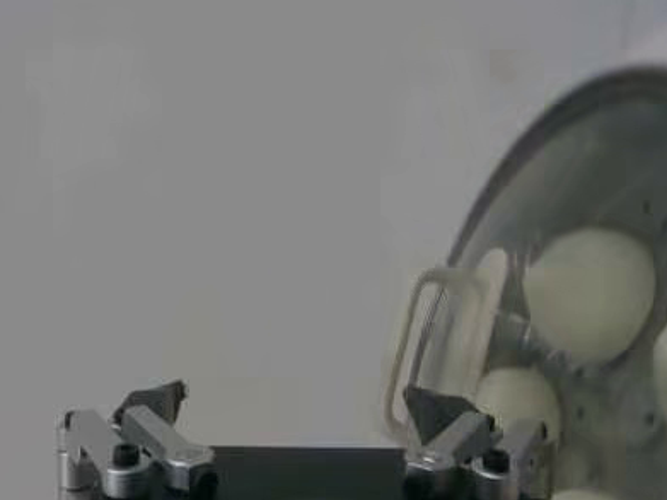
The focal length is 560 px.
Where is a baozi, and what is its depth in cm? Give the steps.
Position in the image: (585, 292)
Opposite edges: (554, 347), (623, 232)
Span in pixels = sqrt((623 - 554)^2 + (347 - 232)^2) = 134 px
True span: about 7.6 cm
Depth = focal length * true span / span in pixels = 560 * 7.6 / 134 = 31.8 cm
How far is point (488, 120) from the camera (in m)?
0.60
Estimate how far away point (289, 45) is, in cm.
59.6
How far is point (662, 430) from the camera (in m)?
0.26
